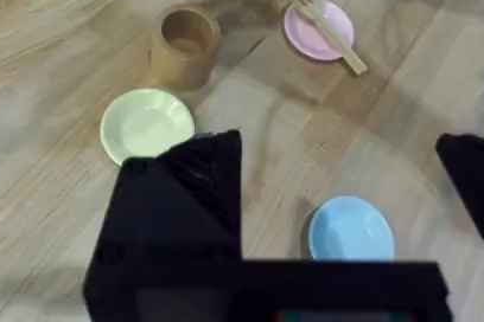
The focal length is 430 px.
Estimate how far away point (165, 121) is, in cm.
38.8
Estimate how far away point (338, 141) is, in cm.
42.5
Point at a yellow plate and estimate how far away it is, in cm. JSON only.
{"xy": [147, 121], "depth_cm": 38.5}
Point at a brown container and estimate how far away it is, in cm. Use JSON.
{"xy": [188, 36], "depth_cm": 40.4}
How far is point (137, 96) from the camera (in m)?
0.39
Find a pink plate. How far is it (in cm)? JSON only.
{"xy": [306, 38], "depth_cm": 46.2}
